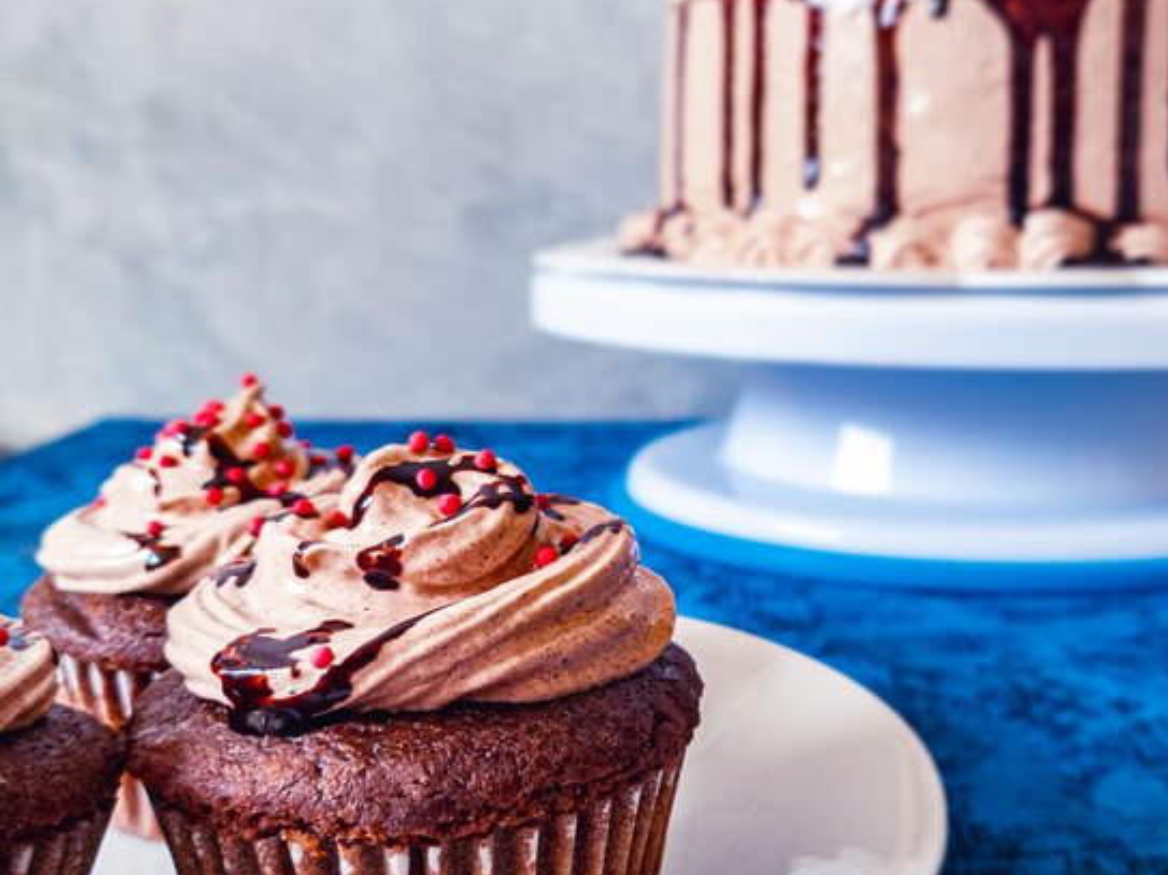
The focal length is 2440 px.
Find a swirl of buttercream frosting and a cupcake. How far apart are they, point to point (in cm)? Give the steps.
Swirl of buttercream frosting: pixel (422, 598), depth ≈ 31.6 cm
Cupcake: pixel (420, 755), depth ≈ 30.3 cm
Offset across the image ≈ 1.9 cm
Depth offset = 31.6 − 30.3 = 1.3 cm
Total distance = √(offset across the image² + depth offset²) = √(1.9² + 1.3²) = 2.3 cm
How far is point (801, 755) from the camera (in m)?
0.36
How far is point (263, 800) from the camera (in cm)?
30.4
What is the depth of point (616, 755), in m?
0.31
